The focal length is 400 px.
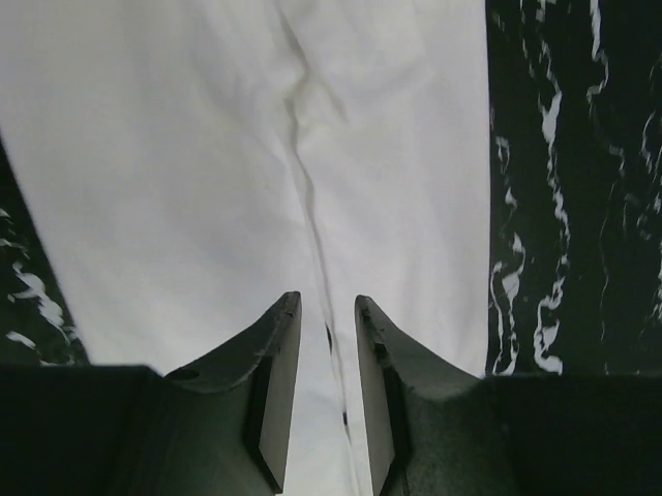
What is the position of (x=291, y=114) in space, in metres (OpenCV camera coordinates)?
(-0.021, -0.069, 0.202)

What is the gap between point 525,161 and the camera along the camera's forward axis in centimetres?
25.2

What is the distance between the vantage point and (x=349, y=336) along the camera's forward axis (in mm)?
245

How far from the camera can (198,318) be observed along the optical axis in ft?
0.70

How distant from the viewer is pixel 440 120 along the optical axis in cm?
22.7

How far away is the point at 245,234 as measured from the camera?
0.691 ft

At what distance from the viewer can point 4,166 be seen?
0.569 ft

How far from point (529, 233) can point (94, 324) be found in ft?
0.87

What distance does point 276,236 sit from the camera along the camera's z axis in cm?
21.6

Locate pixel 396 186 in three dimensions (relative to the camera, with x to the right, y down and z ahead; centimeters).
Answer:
(3.6, -3.7, 22.9)

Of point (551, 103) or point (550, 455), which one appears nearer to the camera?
point (550, 455)

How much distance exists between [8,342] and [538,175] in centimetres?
31.1

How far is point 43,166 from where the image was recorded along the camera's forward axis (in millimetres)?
177

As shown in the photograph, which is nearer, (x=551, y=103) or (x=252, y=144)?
(x=252, y=144)

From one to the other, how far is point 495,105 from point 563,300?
0.15 metres

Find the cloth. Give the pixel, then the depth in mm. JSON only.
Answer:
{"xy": [186, 155], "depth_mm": 193}

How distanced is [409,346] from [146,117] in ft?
0.53

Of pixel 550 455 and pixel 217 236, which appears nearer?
pixel 550 455
